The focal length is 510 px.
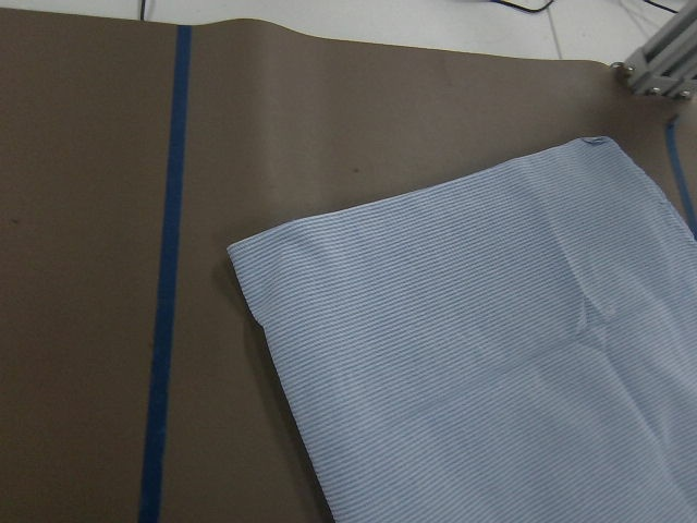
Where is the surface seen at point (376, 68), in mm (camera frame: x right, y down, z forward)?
(21, -150, 387)

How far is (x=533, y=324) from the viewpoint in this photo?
338mm

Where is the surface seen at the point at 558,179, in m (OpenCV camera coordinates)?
(0.158, -0.064, 0.382)

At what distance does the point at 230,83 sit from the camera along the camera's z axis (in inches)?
13.92

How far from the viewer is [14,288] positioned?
27.9 centimetres

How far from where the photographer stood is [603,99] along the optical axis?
427 mm

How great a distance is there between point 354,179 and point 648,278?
226 millimetres

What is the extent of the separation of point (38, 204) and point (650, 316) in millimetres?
409

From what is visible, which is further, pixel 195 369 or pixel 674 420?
pixel 674 420

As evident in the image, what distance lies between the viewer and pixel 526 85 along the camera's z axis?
414 mm

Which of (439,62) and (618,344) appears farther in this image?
(439,62)

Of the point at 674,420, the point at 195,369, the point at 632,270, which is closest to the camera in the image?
the point at 195,369

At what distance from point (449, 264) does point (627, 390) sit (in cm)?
14.5

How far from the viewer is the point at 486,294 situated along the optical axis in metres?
0.34

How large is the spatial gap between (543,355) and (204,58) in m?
0.31

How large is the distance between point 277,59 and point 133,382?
0.793 ft

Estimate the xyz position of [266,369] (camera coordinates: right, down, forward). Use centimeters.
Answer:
(-4.8, 6.1, 29.1)

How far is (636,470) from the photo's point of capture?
0.32 metres

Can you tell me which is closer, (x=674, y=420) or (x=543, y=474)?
(x=543, y=474)

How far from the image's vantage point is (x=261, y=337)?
11.71 inches

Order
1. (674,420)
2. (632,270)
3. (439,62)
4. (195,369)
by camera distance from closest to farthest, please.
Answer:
(195,369), (674,420), (632,270), (439,62)

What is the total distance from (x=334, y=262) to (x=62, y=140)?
18.6cm

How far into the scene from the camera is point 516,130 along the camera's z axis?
395 millimetres
